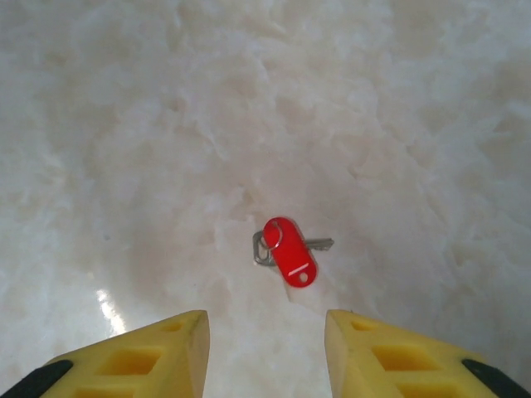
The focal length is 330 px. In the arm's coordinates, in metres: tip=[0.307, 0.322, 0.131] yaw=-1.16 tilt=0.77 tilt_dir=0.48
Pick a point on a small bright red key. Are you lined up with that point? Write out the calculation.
Small bright red key: pixel (283, 236)
Going straight down, the gripper lands at: (279, 317)
Error right in the image ~ 0.004 m
Error up in the image ~ 0.049 m
Image right, in the arm's axes = (cos(yaw), sin(yaw)) = (cos(-1.16), sin(-1.16)) = (0.399, -0.917)
Image up, in the arm's axes = (-sin(yaw), cos(yaw)) = (0.917, 0.399)
Move = error right * image right + error up * image up = 0.004 * (0.399, -0.917) + 0.049 * (0.917, 0.399) = (0.047, 0.016) m
Target = tip + move = (0.307, 0.322) + (0.047, 0.016) = (0.354, 0.338) m
Distance to move = sqrt(0.047**2 + 0.016**2) = 0.050 m
Lined up (within 0.02 m)? 0.050 >= 0.02, so no
